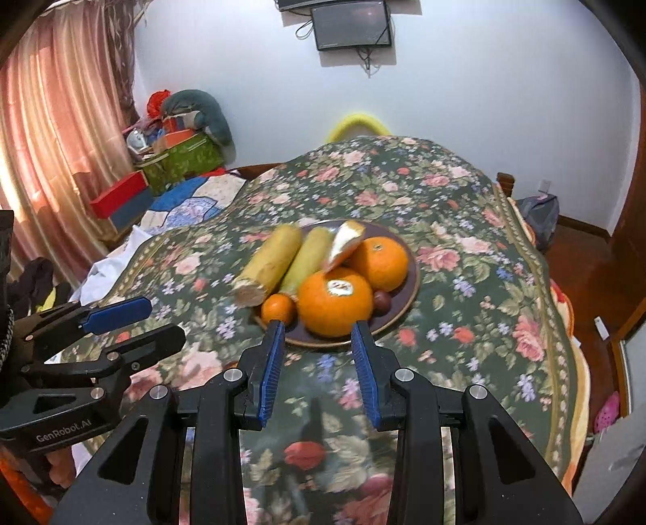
If I drew a straight line from the surface at (x=281, y=59) to the surface at (x=458, y=295), how long would it be? [centimeters] Reply in plain English.
The estimated distance from the surface at (x=458, y=295) to the surface at (x=281, y=59) is 153.4 centimeters.
Depth reading at the surface at (x=411, y=315)? [centimeters] Reply in plain English.
From the viewpoint of this photo, the surface at (x=411, y=315) is 22.9 centimeters away.
Of the surface at (x=281, y=59) and the surface at (x=133, y=99), which one is farther from the camera? Reply in plain English.
As for the surface at (x=133, y=99) and the surface at (x=281, y=59), the farther away is the surface at (x=133, y=99).
